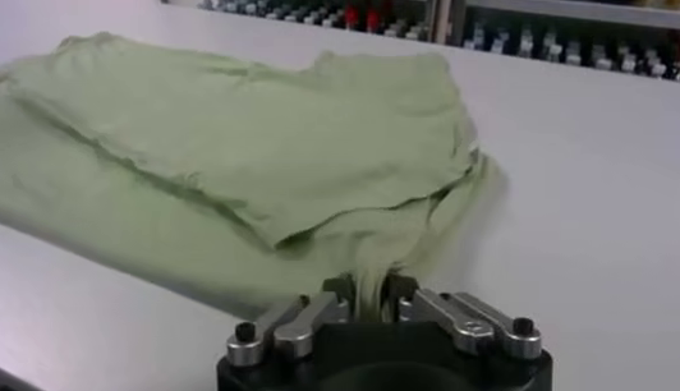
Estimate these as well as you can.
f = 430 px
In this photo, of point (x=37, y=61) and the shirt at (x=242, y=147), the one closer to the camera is the shirt at (x=242, y=147).
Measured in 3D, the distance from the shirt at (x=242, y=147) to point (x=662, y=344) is thirty-six centimetres.
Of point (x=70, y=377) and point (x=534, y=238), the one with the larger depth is point (x=534, y=238).
